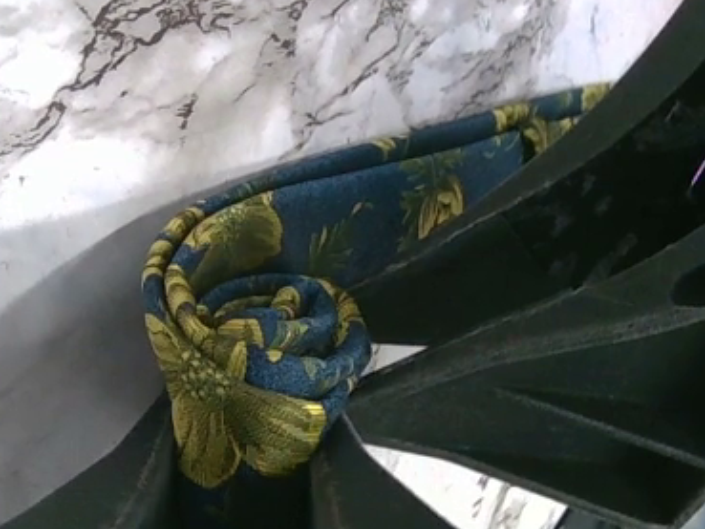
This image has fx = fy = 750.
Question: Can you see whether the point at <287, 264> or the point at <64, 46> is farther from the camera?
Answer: The point at <287, 264>

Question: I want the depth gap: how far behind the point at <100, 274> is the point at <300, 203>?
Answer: 28 mm

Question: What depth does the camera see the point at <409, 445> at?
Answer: 167 mm

